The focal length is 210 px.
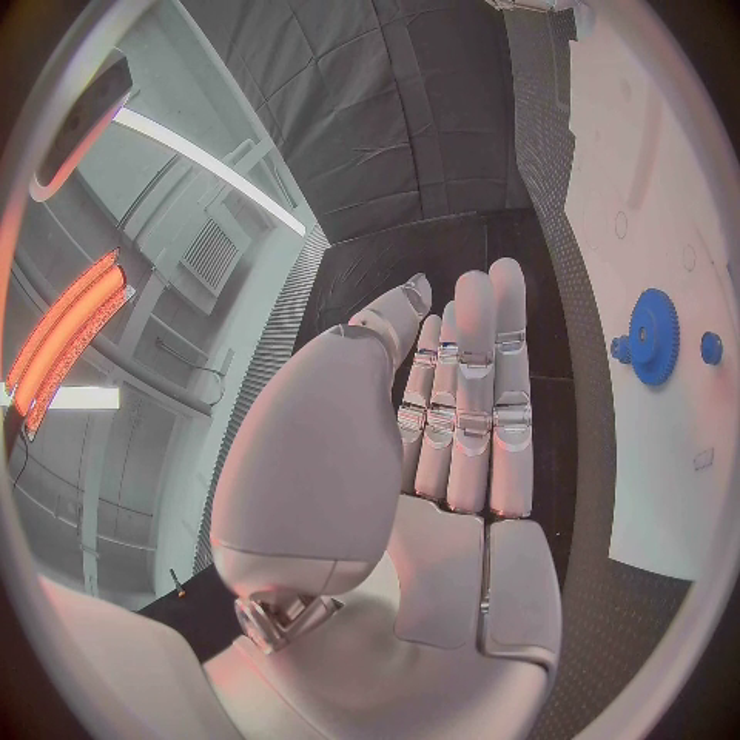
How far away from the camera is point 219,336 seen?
63.19 inches

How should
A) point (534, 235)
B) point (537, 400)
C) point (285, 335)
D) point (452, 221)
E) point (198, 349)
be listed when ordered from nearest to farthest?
point (537, 400) → point (534, 235) → point (452, 221) → point (285, 335) → point (198, 349)

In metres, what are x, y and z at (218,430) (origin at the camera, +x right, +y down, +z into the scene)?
(-1.069, 0.332, 1.176)

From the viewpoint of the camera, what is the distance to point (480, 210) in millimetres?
913

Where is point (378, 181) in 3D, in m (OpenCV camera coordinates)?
(0.027, -0.830, 0.963)

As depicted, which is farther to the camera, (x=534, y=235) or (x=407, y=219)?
(x=407, y=219)

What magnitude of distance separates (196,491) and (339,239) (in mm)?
1737

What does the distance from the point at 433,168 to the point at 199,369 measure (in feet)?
7.339

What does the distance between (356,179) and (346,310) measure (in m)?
0.616

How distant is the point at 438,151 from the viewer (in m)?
0.759

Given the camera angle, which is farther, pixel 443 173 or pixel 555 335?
pixel 443 173

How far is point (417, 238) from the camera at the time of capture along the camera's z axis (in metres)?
1.030

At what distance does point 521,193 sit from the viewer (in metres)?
0.750

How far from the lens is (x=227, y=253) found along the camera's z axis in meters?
1.609

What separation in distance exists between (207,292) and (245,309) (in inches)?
18.44

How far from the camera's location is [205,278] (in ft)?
4.769

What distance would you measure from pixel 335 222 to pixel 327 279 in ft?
1.126

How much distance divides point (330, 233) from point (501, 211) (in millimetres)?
1094

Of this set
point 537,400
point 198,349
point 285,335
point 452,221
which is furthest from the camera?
point 198,349

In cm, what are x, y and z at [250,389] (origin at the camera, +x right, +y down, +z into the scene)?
(-78.2, 9.5, 118.7)

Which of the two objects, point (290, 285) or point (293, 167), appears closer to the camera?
point (293, 167)

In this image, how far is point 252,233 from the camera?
189.8 cm

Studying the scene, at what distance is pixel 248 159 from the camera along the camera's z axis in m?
1.499
